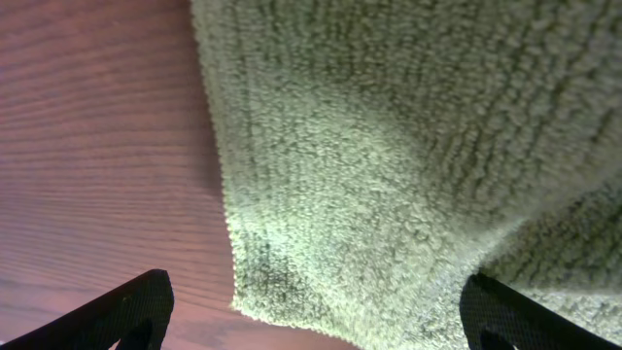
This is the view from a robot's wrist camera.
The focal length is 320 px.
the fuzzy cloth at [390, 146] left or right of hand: Right
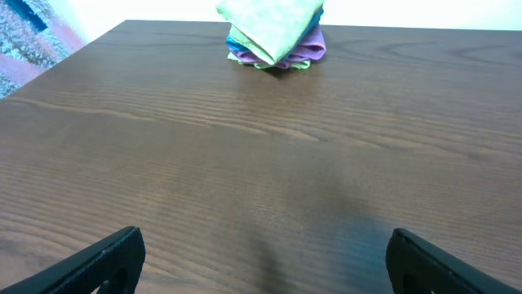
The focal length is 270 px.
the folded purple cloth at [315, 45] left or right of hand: Right
